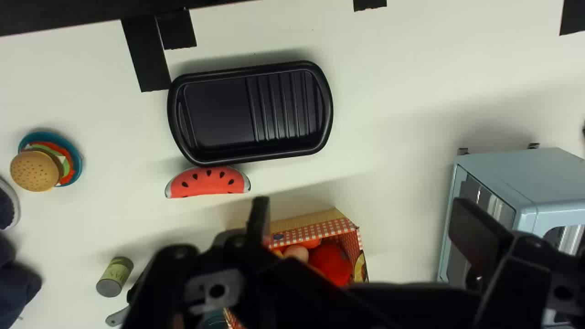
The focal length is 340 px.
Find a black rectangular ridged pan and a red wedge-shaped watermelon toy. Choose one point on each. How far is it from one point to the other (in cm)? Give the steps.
Black rectangular ridged pan: pixel (215, 114), depth ≈ 55.1 cm
Red wedge-shaped watermelon toy: pixel (207, 183), depth ≈ 54.4 cm
Offset in the image plane ≈ 11.4 cm
Depth offset = 55.1 − 54.4 = 0.7 cm
Total distance = √(offset in the image plane² + depth offset²) = √(11.4² + 0.7²) = 11.4 cm
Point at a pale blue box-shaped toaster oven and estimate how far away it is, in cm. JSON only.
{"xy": [544, 178], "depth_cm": 51.4}
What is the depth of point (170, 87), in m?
0.530
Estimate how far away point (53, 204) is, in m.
0.596
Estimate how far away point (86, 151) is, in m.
0.562
